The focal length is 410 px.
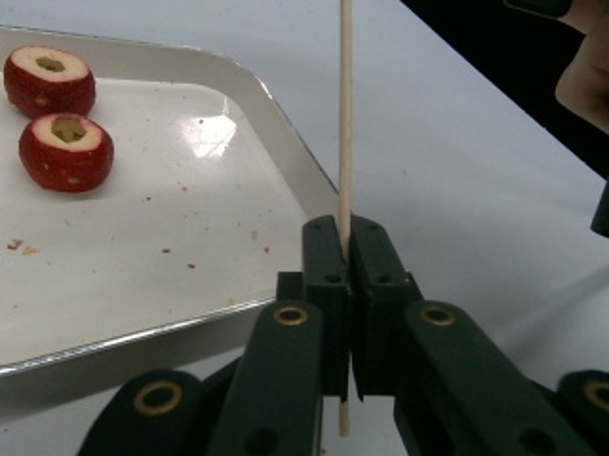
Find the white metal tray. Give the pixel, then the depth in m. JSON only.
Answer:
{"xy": [294, 143], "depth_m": 0.197}

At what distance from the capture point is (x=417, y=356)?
6.3cm

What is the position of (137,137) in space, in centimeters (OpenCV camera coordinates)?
(-7.2, -3.9, 17.7)

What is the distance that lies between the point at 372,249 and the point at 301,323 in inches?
1.00

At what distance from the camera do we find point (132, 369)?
11.9 centimetres

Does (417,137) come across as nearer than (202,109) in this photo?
No

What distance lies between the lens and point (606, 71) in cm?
10.7

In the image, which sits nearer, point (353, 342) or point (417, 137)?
point (353, 342)

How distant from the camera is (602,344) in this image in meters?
0.214

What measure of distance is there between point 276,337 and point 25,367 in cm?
6.8

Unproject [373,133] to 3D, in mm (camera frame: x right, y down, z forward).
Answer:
(45, -61, 269)

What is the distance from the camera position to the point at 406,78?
14.04 inches

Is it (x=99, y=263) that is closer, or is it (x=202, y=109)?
(x=99, y=263)

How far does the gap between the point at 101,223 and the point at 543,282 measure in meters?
0.224

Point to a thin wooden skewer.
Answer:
(347, 114)

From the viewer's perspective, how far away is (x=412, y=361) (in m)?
0.065

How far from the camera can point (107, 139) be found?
146 millimetres

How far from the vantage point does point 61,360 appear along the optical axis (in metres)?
0.097

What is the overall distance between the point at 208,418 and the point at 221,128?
0.551 ft
